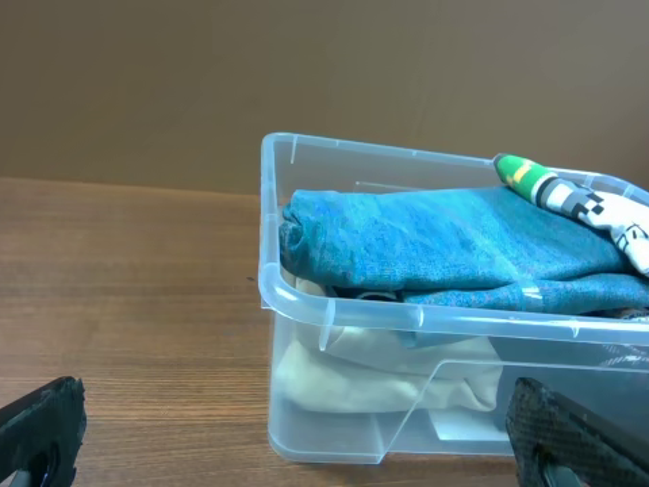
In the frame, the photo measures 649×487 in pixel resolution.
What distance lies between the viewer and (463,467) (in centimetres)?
29.8

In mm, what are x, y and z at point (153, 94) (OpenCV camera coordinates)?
(-215, -187, 537)

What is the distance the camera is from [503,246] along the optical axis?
31.7cm

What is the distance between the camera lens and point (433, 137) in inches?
24.74

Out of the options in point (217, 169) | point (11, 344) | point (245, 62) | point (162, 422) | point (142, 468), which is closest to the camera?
point (142, 468)

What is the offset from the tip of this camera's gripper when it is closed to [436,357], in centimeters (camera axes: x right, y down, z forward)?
(6.4, 2.6, 13.7)

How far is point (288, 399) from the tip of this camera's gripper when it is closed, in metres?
0.166

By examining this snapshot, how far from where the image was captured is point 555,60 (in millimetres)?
597

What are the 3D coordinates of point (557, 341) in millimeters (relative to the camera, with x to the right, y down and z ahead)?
(120, 51, 233)

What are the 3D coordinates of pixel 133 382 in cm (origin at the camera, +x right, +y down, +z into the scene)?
(-13.9, 10.1, 31.0)

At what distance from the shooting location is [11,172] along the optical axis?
55.7 cm

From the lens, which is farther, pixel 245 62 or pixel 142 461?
pixel 245 62

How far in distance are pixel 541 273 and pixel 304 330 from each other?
17.0cm

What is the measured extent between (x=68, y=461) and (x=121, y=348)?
0.275 m

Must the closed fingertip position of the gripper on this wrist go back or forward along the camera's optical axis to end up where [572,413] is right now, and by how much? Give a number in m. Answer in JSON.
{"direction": "back", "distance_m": 0.018}

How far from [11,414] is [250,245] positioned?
0.433 m

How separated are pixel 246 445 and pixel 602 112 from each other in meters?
0.664

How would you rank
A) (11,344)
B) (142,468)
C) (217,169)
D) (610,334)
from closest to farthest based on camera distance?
(610,334)
(142,468)
(11,344)
(217,169)

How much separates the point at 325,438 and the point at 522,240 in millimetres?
197

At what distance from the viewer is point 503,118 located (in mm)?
631

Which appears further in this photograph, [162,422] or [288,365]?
[162,422]

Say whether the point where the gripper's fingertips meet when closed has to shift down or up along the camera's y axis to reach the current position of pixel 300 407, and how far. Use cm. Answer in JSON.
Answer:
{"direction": "down", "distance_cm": 6.1}

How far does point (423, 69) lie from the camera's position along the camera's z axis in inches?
22.65

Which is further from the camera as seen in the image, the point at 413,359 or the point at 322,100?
the point at 322,100

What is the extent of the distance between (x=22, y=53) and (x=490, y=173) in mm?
546

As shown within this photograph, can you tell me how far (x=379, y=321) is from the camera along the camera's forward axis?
205 mm

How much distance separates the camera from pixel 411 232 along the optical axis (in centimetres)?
32.1
